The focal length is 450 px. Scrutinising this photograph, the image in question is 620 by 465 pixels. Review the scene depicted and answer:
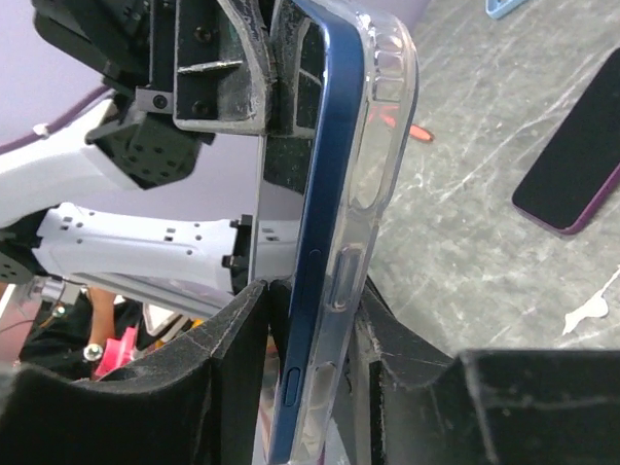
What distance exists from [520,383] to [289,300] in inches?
3.65

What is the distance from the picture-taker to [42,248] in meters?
0.44

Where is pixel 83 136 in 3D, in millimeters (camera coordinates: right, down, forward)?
(-165, -70, 331)

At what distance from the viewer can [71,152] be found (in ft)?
1.10

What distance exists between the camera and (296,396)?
13.1 centimetres

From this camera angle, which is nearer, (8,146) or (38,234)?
(8,146)

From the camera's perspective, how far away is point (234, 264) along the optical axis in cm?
44.9

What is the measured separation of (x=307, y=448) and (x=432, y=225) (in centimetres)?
34.9

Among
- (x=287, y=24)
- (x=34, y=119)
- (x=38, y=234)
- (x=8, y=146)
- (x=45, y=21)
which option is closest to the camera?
(x=287, y=24)

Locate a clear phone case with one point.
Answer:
(386,145)

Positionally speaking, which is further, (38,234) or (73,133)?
(38,234)

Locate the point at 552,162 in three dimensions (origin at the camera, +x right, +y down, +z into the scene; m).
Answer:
(0.195, -0.056, 0.349)

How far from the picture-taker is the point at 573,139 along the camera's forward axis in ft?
1.12

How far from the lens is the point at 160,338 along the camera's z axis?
81.5cm

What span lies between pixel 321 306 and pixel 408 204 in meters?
0.41

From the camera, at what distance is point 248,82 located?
0.15 meters

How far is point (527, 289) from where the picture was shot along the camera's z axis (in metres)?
0.33

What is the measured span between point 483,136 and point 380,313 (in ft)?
1.27
